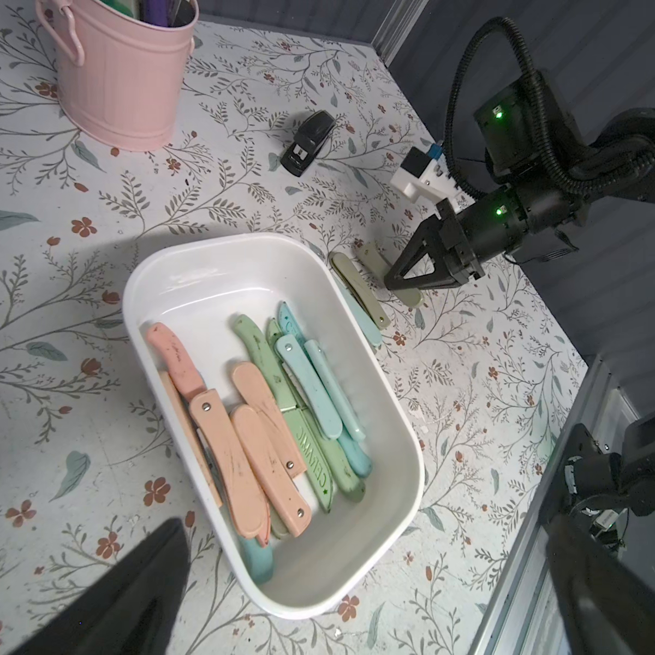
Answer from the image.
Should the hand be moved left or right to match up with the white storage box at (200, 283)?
Left.
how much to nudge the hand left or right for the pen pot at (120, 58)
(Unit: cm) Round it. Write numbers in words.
Left eighteen centimetres.
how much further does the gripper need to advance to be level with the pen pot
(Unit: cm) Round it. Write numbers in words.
Twenty-seven centimetres.
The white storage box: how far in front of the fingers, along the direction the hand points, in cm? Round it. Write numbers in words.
Twenty-two centimetres.
